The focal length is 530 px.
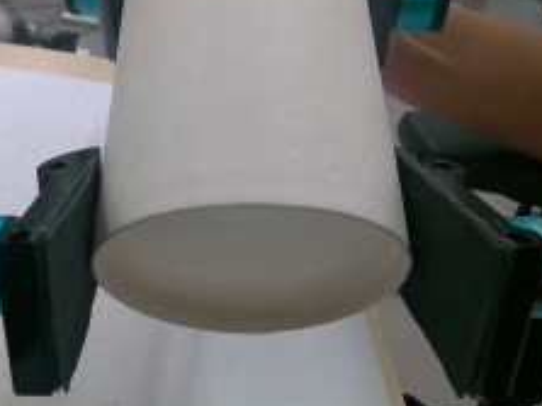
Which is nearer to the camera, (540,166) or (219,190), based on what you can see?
(219,190)

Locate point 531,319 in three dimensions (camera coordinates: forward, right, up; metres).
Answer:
(0.082, 0.037, -0.017)

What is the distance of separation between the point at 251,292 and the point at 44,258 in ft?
0.117

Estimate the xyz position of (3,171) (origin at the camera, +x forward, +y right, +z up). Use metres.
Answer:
(0.330, -0.178, 0.021)

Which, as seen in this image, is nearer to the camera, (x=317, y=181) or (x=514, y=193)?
(x=317, y=181)

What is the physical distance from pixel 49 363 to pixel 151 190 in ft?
0.099

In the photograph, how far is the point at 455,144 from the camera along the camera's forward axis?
1.221ft

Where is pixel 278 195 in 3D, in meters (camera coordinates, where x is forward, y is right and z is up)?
(0.076, 0.001, 0.001)

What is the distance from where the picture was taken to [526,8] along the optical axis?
422.8cm

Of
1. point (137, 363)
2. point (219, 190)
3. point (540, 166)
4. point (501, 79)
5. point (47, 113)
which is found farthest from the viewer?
point (47, 113)

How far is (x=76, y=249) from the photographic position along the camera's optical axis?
0.263 feet

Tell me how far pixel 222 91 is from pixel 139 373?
0.597 feet

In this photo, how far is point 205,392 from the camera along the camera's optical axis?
0.230 m

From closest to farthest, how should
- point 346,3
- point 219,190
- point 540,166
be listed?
point 219,190, point 346,3, point 540,166

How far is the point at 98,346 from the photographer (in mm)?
236

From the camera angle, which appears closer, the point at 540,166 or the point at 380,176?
the point at 380,176

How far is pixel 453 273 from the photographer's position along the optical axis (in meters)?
0.085

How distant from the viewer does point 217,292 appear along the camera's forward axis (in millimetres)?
91

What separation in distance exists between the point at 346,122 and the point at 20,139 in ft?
1.129

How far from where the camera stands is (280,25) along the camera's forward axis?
3.43 inches

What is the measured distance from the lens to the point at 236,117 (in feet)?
0.262

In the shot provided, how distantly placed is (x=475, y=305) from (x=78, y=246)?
60mm

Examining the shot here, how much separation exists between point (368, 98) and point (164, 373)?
7.13 inches
